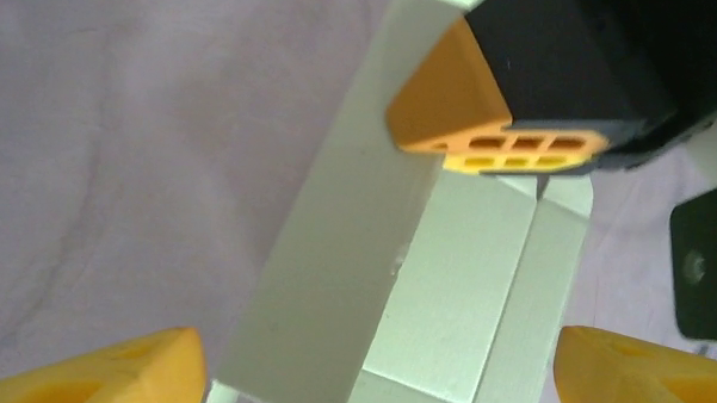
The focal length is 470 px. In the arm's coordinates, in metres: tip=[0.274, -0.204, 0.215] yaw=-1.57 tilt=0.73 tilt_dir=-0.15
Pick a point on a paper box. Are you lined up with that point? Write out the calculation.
Paper box: at (403, 315)
Going straight down, the gripper lands at: (356, 338)
Offset right in the image: about 0.044 m
Offset up in the image: about 0.002 m
Image right, in the arm's axes = (cos(yaw), sin(yaw)) = (cos(-1.57), sin(-1.57)) = (0.001, -1.000)
Image up, in the arm's axes = (-sin(yaw), cos(yaw)) = (1.000, 0.001)
Move = offset right * image right + offset up * image up = 0.044 * (0.001, -1.000) + 0.002 * (1.000, 0.001) = (0.002, -0.044) m
Goal = tip + move = (0.274, -0.204) + (0.002, -0.044) = (0.276, -0.248) m
Length of the move = sqrt(0.002^2 + (-0.044)^2) = 0.044 m
Lined up (within 0.02 m)? 0.044 >= 0.02, so no
